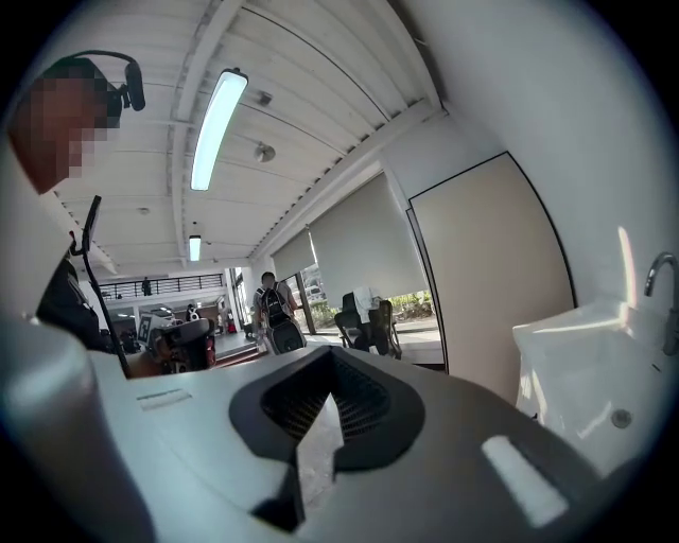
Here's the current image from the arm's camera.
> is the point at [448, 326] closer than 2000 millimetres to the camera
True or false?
true
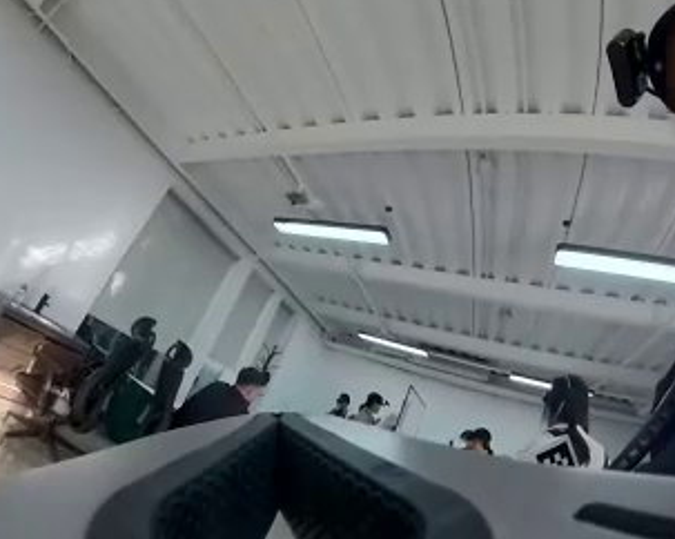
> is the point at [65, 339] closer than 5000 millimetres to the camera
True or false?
true
